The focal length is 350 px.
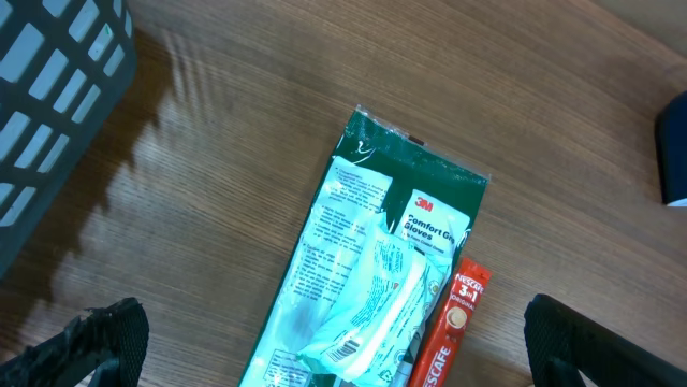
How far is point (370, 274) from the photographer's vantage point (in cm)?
25.2

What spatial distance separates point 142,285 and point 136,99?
147mm

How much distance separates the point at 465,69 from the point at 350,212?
0.615 feet

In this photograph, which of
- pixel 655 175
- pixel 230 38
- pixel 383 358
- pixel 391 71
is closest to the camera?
pixel 383 358

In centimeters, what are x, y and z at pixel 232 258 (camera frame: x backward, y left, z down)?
(-27.6, 8.9, 5.1)

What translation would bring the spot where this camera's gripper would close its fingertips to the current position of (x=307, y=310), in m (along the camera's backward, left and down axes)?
(-0.170, 0.027, 0.055)

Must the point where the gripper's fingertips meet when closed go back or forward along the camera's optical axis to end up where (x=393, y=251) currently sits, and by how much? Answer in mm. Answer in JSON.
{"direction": "forward", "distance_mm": 162}

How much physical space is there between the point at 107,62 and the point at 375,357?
10.49 inches

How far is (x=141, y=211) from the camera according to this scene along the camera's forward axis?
267mm

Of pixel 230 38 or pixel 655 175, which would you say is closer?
pixel 230 38

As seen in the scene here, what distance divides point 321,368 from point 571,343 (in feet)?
0.677

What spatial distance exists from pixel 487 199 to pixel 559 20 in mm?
219

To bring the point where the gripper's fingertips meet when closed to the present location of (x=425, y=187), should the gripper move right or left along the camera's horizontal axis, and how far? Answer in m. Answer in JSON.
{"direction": "right", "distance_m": 0.070}

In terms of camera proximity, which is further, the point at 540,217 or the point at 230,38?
the point at 540,217

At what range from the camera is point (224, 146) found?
28.6cm

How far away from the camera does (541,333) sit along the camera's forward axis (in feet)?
0.279

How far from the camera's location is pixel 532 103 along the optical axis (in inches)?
13.85

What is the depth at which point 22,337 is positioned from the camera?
0.794ft

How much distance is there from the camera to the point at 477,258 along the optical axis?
1.042ft

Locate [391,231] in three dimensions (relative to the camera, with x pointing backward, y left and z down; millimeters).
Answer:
(-288, -38, 31)

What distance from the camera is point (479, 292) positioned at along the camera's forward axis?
0.994 feet

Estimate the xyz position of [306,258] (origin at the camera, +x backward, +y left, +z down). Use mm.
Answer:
(-272, 30, 50)

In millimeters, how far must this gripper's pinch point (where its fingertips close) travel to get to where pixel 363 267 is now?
163

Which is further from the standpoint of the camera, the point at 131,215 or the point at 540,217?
the point at 540,217

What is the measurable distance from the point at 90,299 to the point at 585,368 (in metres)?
0.301

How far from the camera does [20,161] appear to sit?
0.191m

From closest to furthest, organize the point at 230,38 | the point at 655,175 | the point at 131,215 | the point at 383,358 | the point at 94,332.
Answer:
the point at 94,332
the point at 383,358
the point at 131,215
the point at 230,38
the point at 655,175
